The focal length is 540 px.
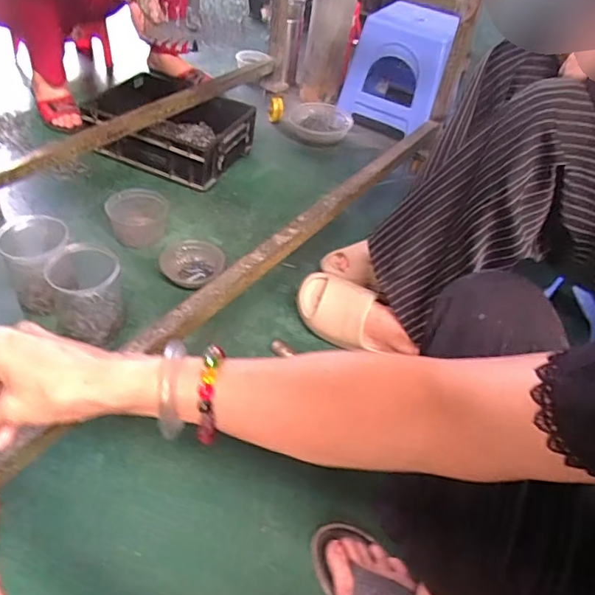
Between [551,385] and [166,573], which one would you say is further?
[166,573]

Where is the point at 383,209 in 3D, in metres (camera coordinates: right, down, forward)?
(0.215, -0.221, 1.336)

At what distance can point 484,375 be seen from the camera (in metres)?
0.322

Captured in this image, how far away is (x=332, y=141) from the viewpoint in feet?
4.565

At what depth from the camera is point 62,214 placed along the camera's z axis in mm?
1055

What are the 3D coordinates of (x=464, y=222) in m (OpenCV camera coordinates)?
(0.217, -0.099, 0.699)

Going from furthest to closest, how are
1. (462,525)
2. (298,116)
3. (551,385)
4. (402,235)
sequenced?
(298,116) > (402,235) > (462,525) > (551,385)

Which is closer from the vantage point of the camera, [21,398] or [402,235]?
[21,398]

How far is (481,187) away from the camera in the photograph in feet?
2.194

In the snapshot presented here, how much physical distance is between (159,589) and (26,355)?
16.11 inches

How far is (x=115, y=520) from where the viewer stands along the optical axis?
666 mm

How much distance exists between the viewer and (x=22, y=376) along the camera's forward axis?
0.338 m

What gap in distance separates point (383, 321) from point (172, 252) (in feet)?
1.360

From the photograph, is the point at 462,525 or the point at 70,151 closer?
the point at 462,525

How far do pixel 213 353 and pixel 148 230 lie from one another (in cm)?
72.4

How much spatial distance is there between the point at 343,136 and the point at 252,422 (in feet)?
3.888

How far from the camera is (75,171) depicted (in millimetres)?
1169

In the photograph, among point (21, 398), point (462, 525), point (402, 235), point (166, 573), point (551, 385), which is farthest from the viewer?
point (402, 235)

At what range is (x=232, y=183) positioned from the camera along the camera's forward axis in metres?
1.226

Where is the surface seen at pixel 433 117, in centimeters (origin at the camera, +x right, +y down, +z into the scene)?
(32.9, -43.6, 128.1)

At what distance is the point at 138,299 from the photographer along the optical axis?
965 mm

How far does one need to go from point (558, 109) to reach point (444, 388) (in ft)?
1.429

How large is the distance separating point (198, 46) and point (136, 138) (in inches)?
9.32
